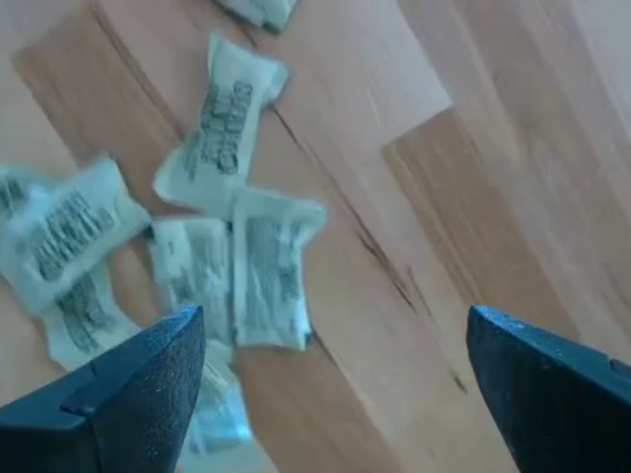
Question: Would a small rightward shift of the gripper, as seen by the wrist camera, take it away from or toward the cream packet at 72,225? Return JSON.
Answer: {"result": "away from"}

Question: Printed on a clear overhead transparency and flipped over, which side of the white packet at 203,171 would the cream packet at 72,225 show up on, left or right? Return JSON.
Answer: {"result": "right"}

